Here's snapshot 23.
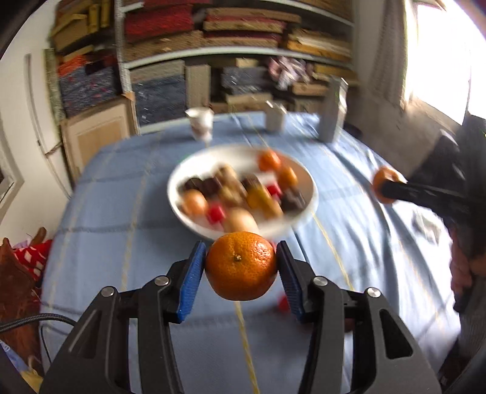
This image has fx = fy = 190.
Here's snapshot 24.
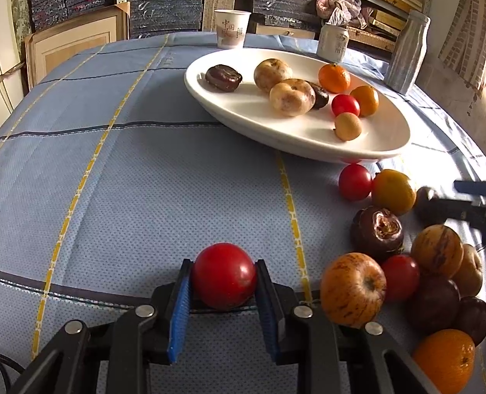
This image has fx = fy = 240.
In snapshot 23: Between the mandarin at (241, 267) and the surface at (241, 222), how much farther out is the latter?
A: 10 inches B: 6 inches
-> B
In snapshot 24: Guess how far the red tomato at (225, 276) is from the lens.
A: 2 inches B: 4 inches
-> B
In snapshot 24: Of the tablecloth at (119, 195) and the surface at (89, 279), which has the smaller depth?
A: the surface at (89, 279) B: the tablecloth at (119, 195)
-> A
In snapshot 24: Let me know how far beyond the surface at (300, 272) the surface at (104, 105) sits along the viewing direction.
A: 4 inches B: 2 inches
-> A
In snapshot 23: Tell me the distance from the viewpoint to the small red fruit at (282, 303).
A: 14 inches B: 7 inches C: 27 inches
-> B
